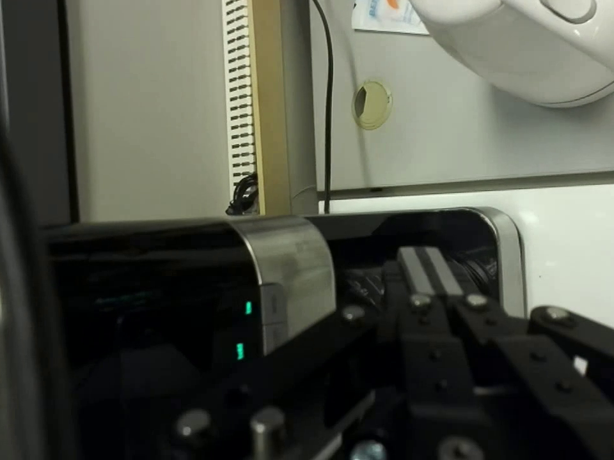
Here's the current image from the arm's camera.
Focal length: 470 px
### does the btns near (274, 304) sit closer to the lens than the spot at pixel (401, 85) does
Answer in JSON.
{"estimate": true}

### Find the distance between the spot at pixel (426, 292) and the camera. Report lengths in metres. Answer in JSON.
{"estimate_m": 0.135}

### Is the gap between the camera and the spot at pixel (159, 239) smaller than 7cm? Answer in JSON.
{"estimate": false}

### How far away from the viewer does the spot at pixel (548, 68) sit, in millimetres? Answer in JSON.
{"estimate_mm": 379}

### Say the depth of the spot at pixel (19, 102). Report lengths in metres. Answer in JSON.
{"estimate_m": 0.487}

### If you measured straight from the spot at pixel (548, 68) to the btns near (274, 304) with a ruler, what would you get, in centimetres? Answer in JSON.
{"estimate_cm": 32.9}

